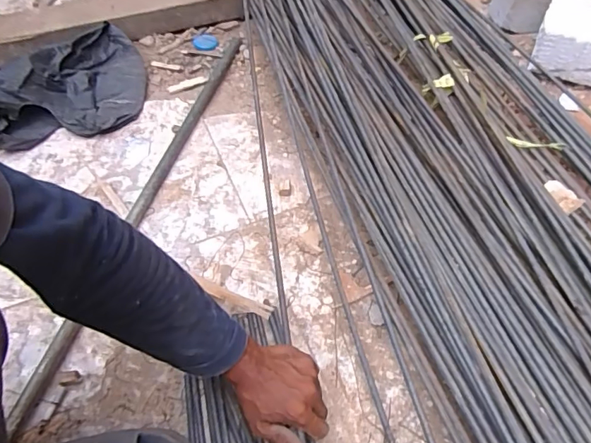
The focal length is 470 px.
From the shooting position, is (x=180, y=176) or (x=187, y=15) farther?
(x=187, y=15)

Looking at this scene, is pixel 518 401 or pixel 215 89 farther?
pixel 215 89

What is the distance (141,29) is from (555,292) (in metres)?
1.03

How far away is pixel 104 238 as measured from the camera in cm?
42.0

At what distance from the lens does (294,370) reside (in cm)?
52.8

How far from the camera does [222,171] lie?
2.858 ft

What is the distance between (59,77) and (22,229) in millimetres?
757

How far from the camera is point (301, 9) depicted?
3.288ft

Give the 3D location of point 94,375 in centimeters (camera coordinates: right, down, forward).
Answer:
(-26.2, 20.3, 64.3)

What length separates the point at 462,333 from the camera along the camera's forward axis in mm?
543

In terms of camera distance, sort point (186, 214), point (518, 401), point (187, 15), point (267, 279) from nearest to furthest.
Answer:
point (518, 401)
point (267, 279)
point (186, 214)
point (187, 15)

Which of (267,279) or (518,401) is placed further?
(267,279)

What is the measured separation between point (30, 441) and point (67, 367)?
0.09m

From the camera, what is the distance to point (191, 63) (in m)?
1.10

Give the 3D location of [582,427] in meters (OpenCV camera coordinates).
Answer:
(0.303, 0.218, 0.477)

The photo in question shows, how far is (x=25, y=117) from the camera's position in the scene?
94.5cm

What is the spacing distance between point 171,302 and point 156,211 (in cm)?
37.5

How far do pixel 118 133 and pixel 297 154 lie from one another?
1.142 feet

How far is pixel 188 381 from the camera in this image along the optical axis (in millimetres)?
618

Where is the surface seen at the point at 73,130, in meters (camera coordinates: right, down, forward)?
(-0.420, -0.173, 0.942)

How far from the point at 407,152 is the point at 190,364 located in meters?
0.46

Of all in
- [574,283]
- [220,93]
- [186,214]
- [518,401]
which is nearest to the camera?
[518,401]

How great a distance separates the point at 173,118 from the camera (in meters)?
0.97
